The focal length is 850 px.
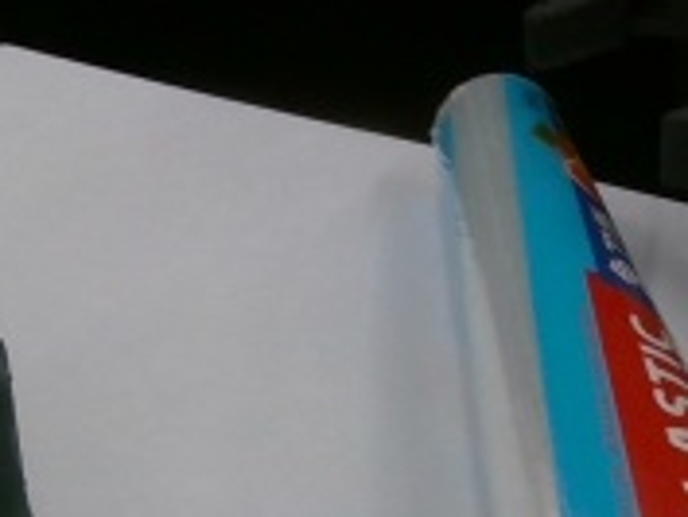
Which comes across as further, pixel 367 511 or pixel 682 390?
pixel 367 511

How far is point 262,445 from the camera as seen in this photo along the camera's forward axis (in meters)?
0.252

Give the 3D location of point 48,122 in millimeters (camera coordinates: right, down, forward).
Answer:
(-158, -72, 457)

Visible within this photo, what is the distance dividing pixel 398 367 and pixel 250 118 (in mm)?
240

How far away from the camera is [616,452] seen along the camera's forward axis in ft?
0.578

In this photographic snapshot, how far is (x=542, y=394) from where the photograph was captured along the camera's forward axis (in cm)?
20.1

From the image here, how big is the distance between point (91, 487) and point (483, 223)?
0.148 metres

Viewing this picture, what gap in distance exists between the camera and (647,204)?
43.3 centimetres

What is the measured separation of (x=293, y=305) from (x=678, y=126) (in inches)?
5.95

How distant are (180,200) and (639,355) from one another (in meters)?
0.240

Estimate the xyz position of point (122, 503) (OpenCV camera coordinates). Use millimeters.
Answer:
(-60, 67, 226)

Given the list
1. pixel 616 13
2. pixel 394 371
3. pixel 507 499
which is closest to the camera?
pixel 507 499

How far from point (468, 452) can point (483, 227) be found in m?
0.075

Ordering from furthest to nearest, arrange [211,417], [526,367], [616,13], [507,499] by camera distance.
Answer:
[616,13] → [211,417] → [526,367] → [507,499]

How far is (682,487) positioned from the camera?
0.545ft

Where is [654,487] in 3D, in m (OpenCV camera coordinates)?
(0.062, 0.046, 0.166)

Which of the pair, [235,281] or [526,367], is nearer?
[526,367]

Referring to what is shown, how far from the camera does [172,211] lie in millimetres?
378

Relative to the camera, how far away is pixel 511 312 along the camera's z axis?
0.234 metres

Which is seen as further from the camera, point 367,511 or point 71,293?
point 71,293

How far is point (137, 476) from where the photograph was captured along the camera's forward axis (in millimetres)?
236

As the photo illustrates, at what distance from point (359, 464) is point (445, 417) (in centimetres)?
3.8

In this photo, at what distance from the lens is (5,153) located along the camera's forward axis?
1.365 feet
